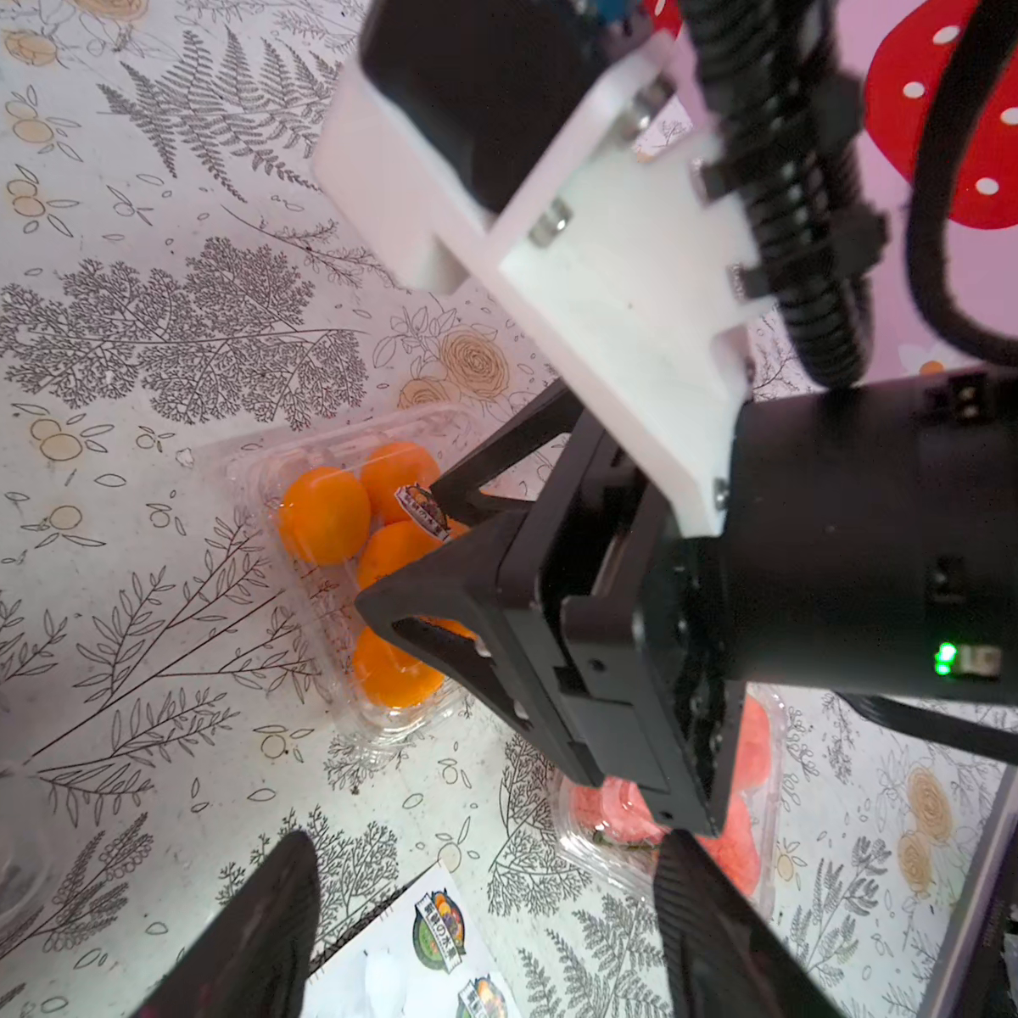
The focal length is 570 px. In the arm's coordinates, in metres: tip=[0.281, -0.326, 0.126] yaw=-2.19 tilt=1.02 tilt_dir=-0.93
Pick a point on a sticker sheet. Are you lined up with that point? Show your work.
Sticker sheet: pixel (406, 960)
Where the gripper would land if lowered vertically: (345, 845)
Gap right in the image: about 0.023 m
Gap up in the image: about -0.030 m
Image right, in the arm's axes = (cos(yaw), sin(yaw)) = (cos(-2.19), sin(-2.19)) = (-0.580, -0.814)
Image up, in the arm's axes = (-sin(yaw), cos(yaw)) = (0.814, -0.580)
Move = gap right * image right + gap up * image up = 0.023 * (-0.580, -0.814) + (-0.030) * (0.814, -0.580) = (-0.038, -0.001) m
Goal = tip + move = (0.281, -0.326) + (-0.038, -0.001) = (0.243, -0.327) m
Distance to move = sqrt((-0.038)^2 + (-0.001)^2) = 0.038 m
Lined up (within 0.02 m)? 0.038 >= 0.02, so no
